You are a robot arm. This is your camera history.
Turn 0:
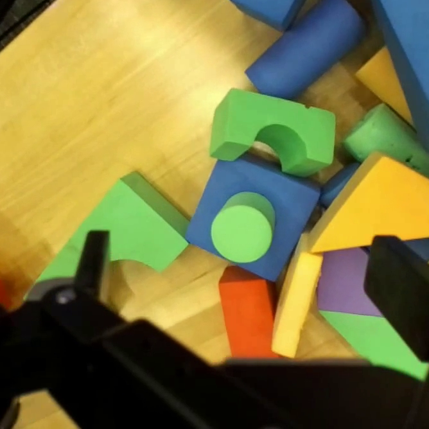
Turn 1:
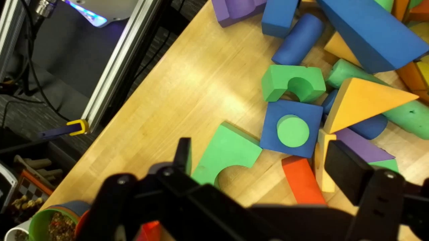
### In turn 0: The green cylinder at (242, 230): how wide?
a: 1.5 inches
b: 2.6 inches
a

